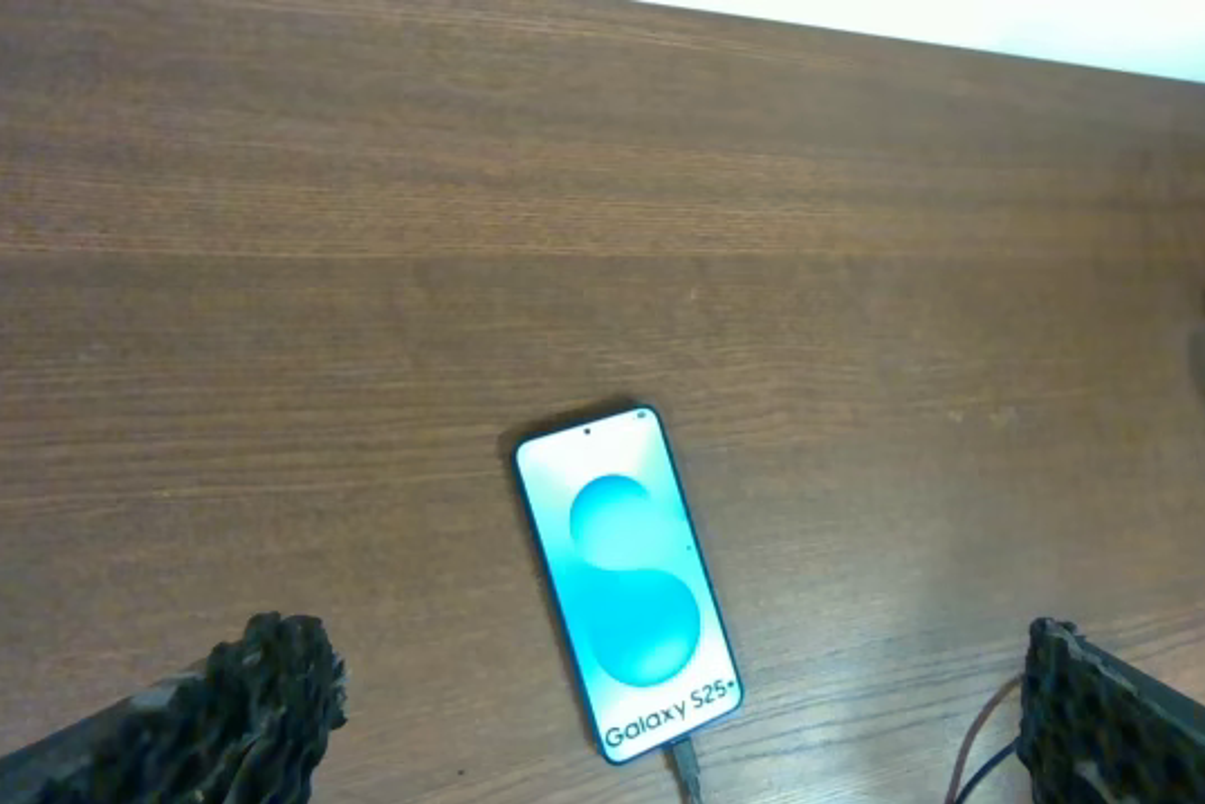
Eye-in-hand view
Side to side, the width of the phone at (642, 627) is about 2.9 inches.
The real-world length of the phone at (642, 627) comes to approximately 6.2 inches.
The z-distance from the camera to the phone at (642, 627) is 13.7 inches.
